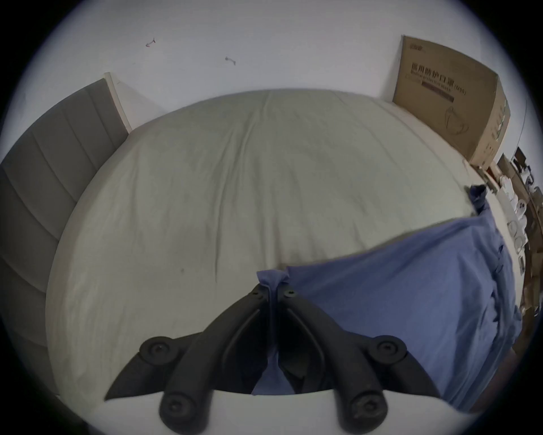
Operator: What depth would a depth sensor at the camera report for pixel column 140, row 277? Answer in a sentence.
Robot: The range from the camera to pixel column 140, row 277 is 12.9 cm.
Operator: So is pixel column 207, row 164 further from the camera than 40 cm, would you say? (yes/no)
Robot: No
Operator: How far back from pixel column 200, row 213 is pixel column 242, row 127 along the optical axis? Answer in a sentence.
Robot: Pixel column 242, row 127 sits deeper in the scene than pixel column 200, row 213, by 13.0 cm.
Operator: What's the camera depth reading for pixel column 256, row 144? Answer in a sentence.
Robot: From where the picture was taken, pixel column 256, row 144 is about 25.5 cm away.
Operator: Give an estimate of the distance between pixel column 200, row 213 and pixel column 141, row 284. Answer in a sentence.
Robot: distance from pixel column 200, row 213 to pixel column 141, row 284 is roughly 10.7 cm
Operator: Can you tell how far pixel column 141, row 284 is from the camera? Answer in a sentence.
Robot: Measured from the camera, pixel column 141, row 284 is 12.5 cm away.
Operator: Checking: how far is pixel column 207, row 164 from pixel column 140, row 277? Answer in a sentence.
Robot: distance from pixel column 207, row 164 to pixel column 140, row 277 is roughly 18.5 cm
